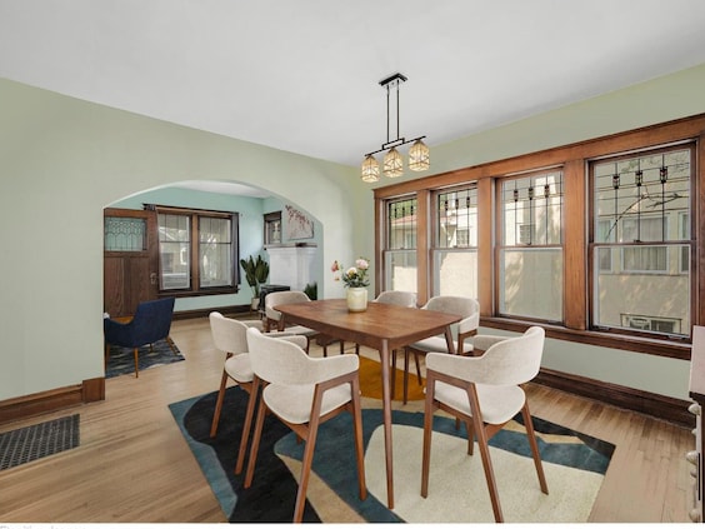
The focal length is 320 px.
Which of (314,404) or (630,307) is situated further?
(630,307)

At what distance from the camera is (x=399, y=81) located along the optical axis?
252cm

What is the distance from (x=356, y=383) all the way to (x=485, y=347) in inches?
37.3

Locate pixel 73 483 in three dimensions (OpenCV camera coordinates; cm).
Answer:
(-160, 126, 191)

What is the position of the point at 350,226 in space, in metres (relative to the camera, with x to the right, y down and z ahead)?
(-0.01, -0.61, 5.14)

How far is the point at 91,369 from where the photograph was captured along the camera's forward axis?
3020mm

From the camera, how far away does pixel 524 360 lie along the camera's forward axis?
1.47m

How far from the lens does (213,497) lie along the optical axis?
1.74m

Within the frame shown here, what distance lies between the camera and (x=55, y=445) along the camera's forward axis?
91.0 inches

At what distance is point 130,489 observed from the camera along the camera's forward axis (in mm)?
1827

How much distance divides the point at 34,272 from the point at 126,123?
156 cm

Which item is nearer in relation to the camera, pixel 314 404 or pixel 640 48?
pixel 314 404

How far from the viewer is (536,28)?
1.88 meters

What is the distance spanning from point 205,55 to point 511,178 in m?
3.09

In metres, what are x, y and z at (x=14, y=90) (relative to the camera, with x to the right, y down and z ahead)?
(-2.69, -1.39, 2.69)

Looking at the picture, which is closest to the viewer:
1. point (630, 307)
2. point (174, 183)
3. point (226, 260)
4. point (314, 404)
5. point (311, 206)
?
point (314, 404)

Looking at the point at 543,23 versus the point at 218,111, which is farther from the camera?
the point at 218,111

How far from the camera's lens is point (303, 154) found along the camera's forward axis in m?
4.49

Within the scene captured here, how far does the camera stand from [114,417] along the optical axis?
2.70 metres

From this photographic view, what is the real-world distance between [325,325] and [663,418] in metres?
2.76

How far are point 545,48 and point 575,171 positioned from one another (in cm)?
129

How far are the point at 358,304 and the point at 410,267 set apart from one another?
7.03 ft

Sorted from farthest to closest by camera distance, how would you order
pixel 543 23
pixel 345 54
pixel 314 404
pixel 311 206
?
pixel 311 206 > pixel 345 54 > pixel 543 23 > pixel 314 404
